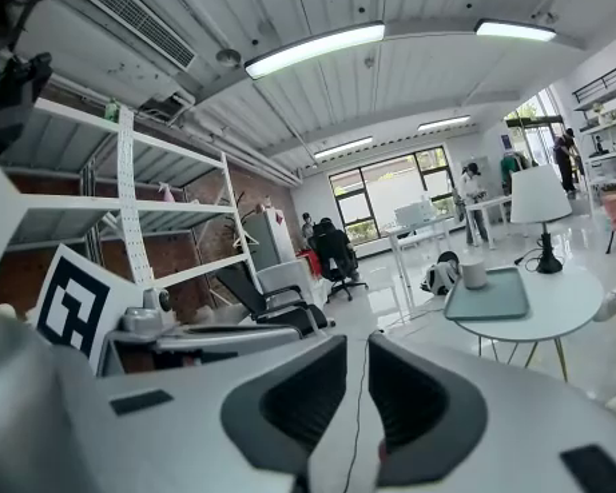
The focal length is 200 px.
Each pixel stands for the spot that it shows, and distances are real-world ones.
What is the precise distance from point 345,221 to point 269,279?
3050 mm

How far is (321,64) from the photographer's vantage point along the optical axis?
1.872m

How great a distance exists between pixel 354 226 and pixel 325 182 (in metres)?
1.244

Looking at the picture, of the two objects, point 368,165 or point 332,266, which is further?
point 368,165

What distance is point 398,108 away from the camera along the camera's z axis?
9.770 feet

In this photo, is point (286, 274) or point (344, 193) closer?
point (286, 274)

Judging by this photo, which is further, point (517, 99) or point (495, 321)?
point (517, 99)

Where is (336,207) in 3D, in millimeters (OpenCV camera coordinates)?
(630, -895, 4584)

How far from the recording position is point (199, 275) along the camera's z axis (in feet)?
6.785

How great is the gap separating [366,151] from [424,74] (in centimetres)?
222.1

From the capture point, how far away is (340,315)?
235.7cm

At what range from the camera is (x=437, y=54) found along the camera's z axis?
1621 millimetres

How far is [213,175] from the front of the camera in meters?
2.651

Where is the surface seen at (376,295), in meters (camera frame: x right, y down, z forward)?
(0.885, 0.671, 2.548)

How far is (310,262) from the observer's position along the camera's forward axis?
360.1cm

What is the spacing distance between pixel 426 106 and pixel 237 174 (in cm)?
363.4

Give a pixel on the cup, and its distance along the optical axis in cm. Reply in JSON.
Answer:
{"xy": [472, 273], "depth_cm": 53.0}

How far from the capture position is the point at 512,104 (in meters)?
2.372
